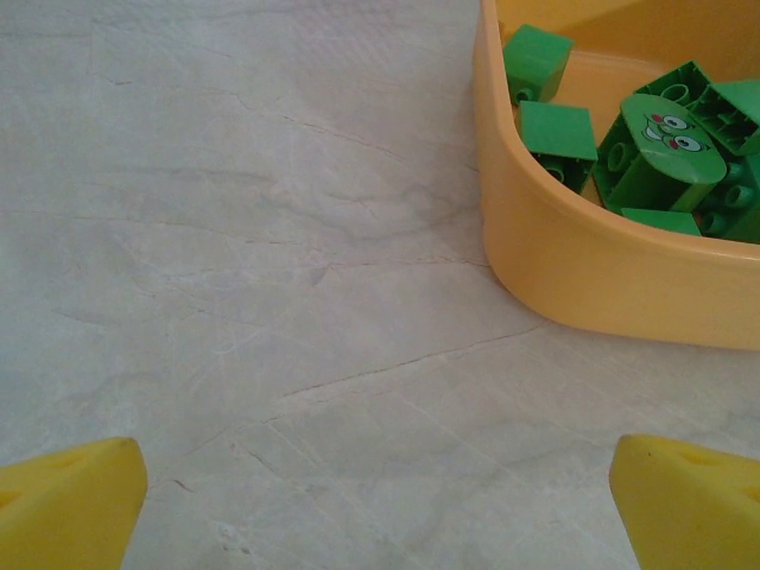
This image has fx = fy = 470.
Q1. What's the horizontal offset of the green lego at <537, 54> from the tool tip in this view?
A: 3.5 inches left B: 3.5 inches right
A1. B

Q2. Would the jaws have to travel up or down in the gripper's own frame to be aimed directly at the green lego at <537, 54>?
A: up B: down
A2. A

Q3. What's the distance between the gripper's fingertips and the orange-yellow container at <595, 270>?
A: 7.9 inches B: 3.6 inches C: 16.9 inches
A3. B

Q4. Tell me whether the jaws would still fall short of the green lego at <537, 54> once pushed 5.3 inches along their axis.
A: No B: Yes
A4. B

